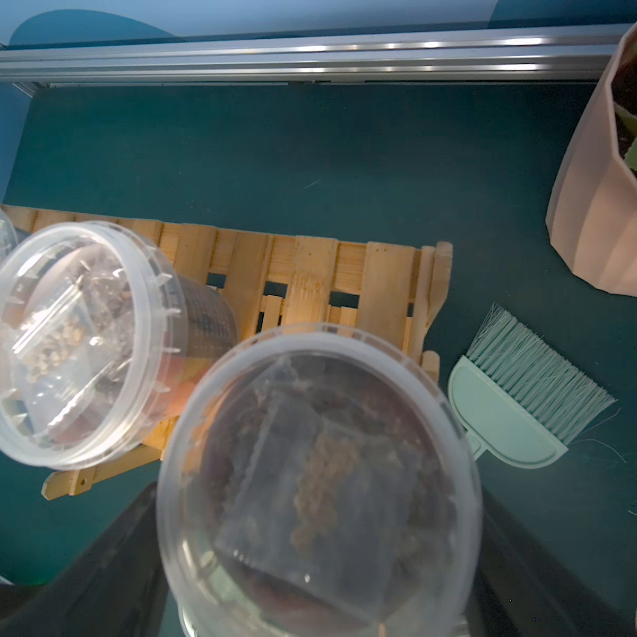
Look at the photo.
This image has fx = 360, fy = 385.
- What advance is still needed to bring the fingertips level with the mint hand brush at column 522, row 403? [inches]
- about 8.7 in
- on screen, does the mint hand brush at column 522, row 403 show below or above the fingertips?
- above
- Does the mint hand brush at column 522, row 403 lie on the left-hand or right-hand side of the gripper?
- right
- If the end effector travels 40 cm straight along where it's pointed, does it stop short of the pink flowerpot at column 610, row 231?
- nope
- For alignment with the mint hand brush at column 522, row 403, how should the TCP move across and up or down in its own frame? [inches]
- right: 8.6 in; down: 6.5 in
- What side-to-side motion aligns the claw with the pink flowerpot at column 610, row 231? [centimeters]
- right: 22.4 cm
